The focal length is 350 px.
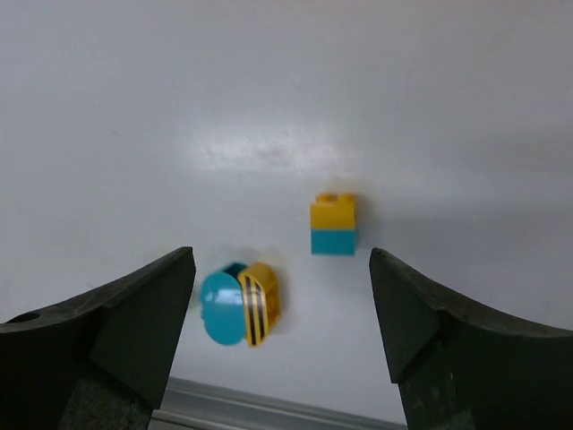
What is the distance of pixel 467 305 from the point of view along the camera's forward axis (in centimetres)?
8.7

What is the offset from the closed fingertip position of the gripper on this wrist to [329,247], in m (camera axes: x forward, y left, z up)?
(0.107, -0.031, -0.007)

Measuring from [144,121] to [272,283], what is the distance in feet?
0.608

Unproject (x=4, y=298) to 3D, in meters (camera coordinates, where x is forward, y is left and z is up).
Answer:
(0.397, 0.331, -0.099)

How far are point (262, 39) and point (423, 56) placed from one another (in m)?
0.123

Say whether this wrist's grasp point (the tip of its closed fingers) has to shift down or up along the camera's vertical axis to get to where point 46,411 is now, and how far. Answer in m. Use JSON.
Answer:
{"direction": "down", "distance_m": 0.019}

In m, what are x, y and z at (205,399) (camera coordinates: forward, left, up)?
(0.347, 0.088, -0.187)

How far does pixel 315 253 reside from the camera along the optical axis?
0.260m

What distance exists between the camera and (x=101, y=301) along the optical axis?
0.088 meters

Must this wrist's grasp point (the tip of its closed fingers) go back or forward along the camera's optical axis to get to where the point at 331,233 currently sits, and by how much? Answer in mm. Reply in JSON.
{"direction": "forward", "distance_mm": 105}

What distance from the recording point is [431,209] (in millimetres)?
262

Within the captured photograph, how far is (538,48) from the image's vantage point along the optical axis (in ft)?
0.755

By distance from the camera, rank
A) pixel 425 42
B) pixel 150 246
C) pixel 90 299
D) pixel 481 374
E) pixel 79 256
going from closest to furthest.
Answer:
1. pixel 481 374
2. pixel 90 299
3. pixel 425 42
4. pixel 150 246
5. pixel 79 256

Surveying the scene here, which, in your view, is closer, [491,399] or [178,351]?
[491,399]

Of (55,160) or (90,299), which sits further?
(55,160)

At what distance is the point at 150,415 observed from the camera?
0.350 feet

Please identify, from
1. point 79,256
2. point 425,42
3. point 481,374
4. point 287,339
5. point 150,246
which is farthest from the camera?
point 79,256

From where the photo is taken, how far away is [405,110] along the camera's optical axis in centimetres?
25.7

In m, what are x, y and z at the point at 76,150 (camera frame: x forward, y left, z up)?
(0.341, 0.213, 0.060)

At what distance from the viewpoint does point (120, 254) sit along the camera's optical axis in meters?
0.344

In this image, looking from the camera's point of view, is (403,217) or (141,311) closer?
(141,311)

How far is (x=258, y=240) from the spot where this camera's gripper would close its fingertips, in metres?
0.156

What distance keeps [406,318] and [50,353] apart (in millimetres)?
85

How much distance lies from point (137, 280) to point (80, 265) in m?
0.311

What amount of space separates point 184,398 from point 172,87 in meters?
0.301

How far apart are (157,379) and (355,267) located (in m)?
0.196

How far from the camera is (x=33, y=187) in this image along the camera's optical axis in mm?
362
